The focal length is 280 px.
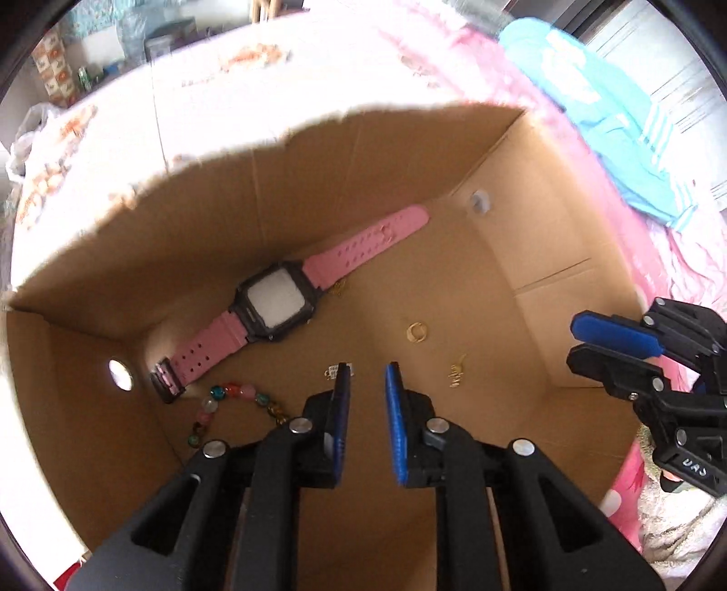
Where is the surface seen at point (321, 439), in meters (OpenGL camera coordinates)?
(-0.013, -0.040, -0.077)

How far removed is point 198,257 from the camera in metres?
0.115

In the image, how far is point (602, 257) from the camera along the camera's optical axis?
0.137 metres

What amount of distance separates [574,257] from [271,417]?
0.236m

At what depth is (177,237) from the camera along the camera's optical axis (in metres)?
0.092

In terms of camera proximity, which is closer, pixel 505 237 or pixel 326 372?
pixel 326 372

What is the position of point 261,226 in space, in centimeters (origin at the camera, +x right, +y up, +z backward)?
(-5.0, 3.9, -12.6)

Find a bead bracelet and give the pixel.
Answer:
(247, 392)

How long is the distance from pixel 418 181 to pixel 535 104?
388 mm

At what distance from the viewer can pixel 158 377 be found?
140 millimetres

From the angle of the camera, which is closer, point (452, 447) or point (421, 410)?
point (452, 447)

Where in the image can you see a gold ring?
(415,331)

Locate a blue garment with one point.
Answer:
[600,108]

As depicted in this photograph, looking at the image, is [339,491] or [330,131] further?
[339,491]

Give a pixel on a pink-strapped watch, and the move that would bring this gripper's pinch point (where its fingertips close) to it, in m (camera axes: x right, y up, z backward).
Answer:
(282, 300), offset (-0.049, 0.039, -0.032)

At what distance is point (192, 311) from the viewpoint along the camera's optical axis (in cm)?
15.3

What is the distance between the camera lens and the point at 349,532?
5.94 inches

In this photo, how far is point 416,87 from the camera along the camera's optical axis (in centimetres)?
25.9

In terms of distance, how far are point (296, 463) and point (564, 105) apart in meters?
0.656

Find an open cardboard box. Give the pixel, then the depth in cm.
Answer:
(535,254), 19.2 cm

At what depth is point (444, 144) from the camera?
0.454 feet

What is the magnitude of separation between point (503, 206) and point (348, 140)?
156mm
